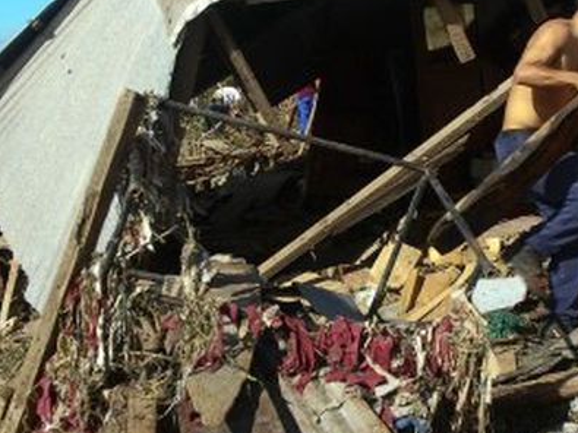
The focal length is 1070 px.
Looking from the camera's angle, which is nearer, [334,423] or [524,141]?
[334,423]

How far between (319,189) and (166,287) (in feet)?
20.3

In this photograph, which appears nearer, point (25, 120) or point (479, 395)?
point (479, 395)

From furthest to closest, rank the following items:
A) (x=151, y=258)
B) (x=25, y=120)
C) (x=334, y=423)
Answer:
1. (x=25, y=120)
2. (x=151, y=258)
3. (x=334, y=423)

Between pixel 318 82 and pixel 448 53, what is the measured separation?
5.67ft

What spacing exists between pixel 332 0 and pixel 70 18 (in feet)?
7.05

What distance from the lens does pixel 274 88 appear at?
386 inches

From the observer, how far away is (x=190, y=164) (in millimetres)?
12190

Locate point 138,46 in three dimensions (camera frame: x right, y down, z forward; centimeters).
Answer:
(-88, -100, 627)

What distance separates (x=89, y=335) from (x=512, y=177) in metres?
3.24

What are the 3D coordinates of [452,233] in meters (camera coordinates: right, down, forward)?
(1.17, 0.12, 7.61)

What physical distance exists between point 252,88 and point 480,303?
6.27 ft

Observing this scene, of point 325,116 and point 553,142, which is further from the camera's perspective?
point 325,116

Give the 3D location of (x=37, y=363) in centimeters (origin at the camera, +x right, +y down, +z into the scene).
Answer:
(-83, 49, 367)

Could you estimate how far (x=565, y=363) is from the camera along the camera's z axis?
18.9ft

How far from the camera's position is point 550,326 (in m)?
6.03

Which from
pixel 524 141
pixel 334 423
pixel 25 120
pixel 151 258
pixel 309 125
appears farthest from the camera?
pixel 309 125

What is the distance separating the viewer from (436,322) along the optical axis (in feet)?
14.8

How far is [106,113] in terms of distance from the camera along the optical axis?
21.0ft

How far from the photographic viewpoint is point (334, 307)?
5.44 metres

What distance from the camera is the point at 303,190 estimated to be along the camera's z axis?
10.4 meters

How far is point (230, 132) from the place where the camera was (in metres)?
13.8

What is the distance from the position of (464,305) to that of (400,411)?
552 mm
